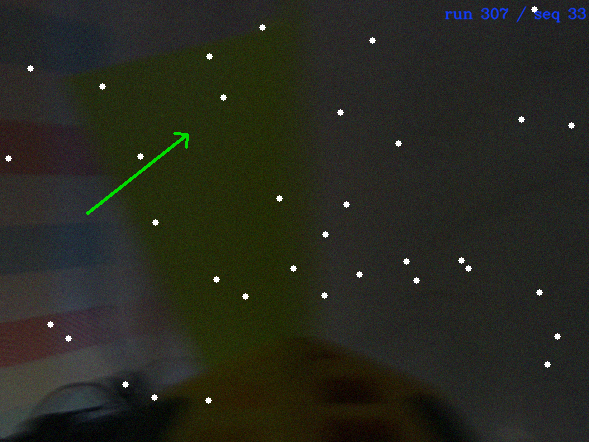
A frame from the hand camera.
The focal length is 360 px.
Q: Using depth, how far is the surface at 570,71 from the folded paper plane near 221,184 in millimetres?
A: The distance separating the surface at 570,71 and the folded paper plane near 221,184 is roughly 105 millimeters.
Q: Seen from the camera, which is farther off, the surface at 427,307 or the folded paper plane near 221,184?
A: When the surface at 427,307 and the folded paper plane near 221,184 are compared by camera distance, the farther is the surface at 427,307.
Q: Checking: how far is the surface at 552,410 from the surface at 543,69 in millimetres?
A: Between the surface at 552,410 and the surface at 543,69, the distance is 103 millimeters.
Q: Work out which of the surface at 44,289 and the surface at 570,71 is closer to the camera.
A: Comparing the surface at 44,289 and the surface at 570,71, the smaller distance from the camera belongs to the surface at 570,71.
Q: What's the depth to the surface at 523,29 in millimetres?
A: From the lens, the surface at 523,29 is about 110 millimeters away.
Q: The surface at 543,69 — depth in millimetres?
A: From the viewpoint of this photo, the surface at 543,69 is 107 millimeters away.
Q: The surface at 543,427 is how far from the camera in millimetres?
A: From the viewpoint of this photo, the surface at 543,427 is 111 millimeters away.
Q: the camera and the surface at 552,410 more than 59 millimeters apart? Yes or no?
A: Yes
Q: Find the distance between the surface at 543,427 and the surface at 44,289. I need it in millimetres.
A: The distance separating the surface at 543,427 and the surface at 44,289 is roughly 762 millimeters.
